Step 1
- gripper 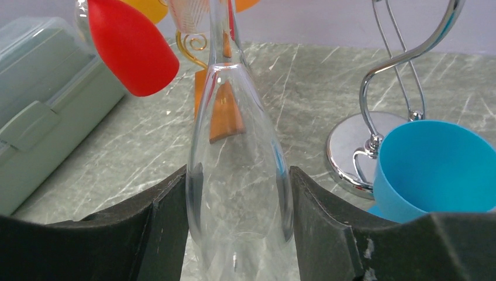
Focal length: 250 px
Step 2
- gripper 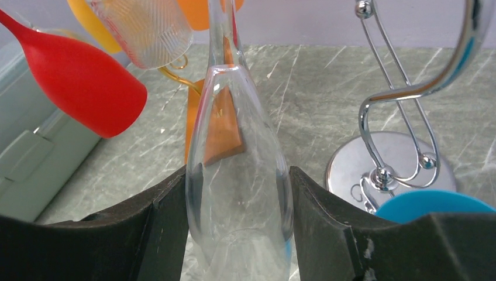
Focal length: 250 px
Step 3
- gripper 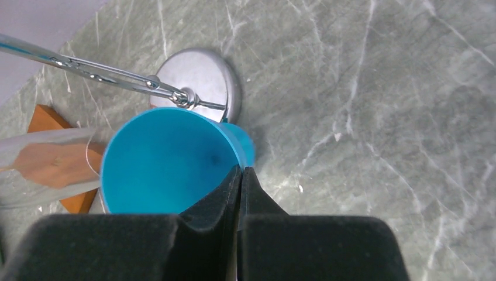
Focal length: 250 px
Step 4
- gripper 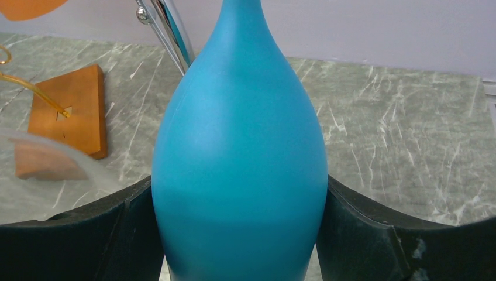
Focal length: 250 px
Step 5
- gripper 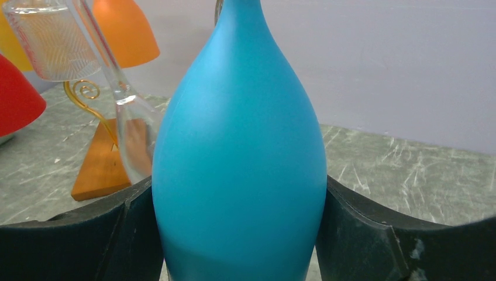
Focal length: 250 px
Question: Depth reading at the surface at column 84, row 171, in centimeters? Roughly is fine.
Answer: 45 cm

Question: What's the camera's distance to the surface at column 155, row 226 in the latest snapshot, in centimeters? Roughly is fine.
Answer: 11 cm

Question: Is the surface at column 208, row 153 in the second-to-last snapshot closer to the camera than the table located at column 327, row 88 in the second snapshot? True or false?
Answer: True

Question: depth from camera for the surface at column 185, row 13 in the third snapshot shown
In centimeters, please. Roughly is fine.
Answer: 38 cm

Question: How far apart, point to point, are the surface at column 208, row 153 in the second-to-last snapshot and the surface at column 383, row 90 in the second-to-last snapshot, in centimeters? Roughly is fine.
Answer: 41 cm

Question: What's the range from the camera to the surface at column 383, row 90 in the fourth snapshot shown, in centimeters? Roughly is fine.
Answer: 41 cm

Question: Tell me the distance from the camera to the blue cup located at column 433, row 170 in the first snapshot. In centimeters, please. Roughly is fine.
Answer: 23 cm

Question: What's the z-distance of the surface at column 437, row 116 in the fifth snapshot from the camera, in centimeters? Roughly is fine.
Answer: 44 cm

